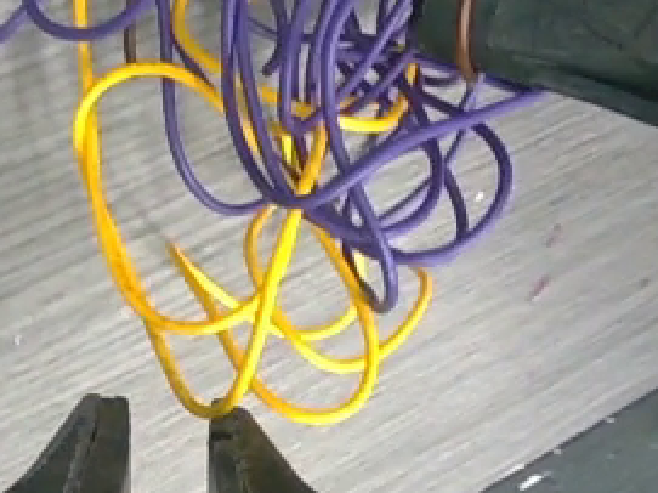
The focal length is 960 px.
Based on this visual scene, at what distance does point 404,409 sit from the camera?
0.258 meters

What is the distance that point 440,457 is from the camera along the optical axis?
0.910 ft

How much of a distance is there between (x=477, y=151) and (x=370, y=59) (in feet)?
0.296

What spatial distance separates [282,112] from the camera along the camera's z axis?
131 mm

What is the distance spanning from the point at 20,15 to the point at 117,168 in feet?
0.122

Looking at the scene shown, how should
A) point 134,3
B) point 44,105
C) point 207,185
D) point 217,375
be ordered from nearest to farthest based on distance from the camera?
point 134,3, point 44,105, point 207,185, point 217,375

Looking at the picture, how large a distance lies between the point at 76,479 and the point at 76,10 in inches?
3.11

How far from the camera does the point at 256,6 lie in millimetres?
170

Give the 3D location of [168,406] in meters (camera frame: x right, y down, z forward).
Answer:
(-0.036, 0.036, 0.208)

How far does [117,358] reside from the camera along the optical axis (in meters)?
0.194

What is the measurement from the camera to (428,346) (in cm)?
25.1

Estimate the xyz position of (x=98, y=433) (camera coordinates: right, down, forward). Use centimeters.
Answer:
(-3.0, 2.4, 12.0)

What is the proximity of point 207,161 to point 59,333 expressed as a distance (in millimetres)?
45

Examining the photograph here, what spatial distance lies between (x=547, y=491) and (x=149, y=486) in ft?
0.508

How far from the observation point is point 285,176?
0.130 m

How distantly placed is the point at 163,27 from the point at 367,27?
0.036m

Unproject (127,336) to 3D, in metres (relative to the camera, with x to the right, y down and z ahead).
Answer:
(-0.042, 0.019, 0.193)

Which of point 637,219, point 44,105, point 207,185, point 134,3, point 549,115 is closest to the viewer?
point 134,3

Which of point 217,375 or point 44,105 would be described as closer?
point 44,105

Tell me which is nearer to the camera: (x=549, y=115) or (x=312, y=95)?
(x=312, y=95)

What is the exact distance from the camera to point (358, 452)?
25.4 centimetres

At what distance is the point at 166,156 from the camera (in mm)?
180

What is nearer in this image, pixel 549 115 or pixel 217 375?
pixel 217 375
